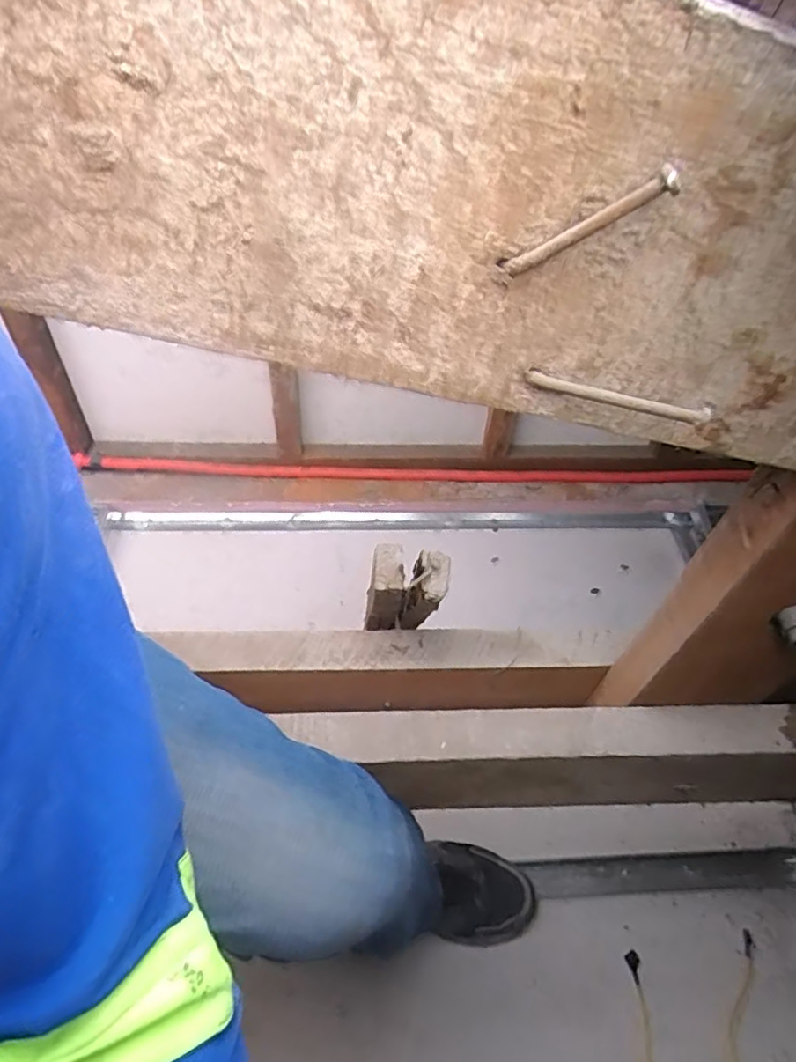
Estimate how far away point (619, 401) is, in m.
0.260
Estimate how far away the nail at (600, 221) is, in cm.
21.5
